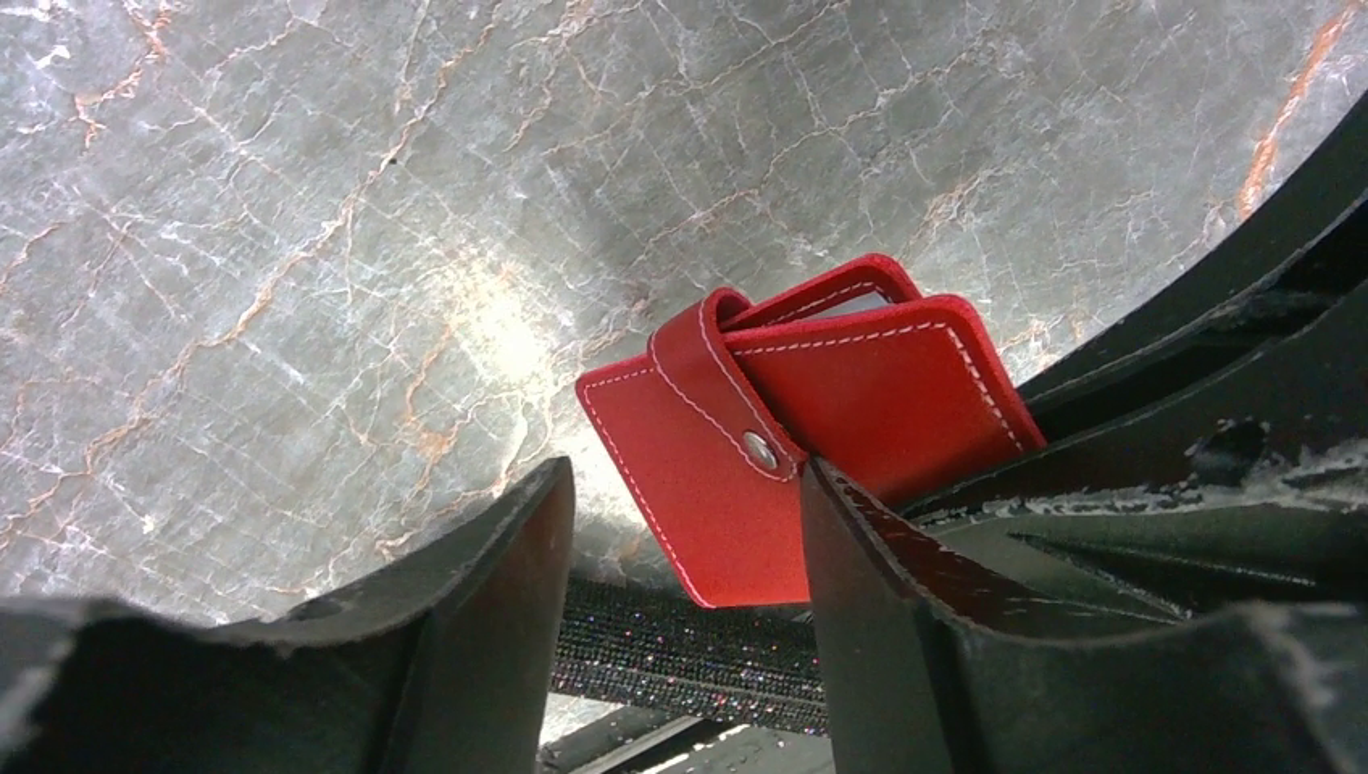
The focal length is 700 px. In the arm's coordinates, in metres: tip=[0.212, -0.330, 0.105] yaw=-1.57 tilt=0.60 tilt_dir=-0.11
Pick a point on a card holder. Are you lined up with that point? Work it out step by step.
Card holder: at (847, 371)
Going straight down, the gripper lands at: (683, 457)
Gap right in the image ≈ 0.027 m
Gap up in the image ≈ 0.028 m
Image right, in the arm's axes = (cos(yaw), sin(yaw)) = (cos(-1.57), sin(-1.57)) = (0.001, -1.000)
Image up, in the arm's axes = (-sin(yaw), cos(yaw)) = (1.000, 0.001)
Move = gap right × image right + gap up × image up = 0.027 × (0.001, -1.000) + 0.028 × (1.000, 0.001) = (0.028, -0.027) m
New position = tip + move = (0.212, -0.330) + (0.028, -0.027) = (0.240, -0.357) m
Distance to move = √(0.028² + (-0.027)²) = 0.039 m
Lined up (within 0.02 m)? 0.039 ≥ 0.02, so no
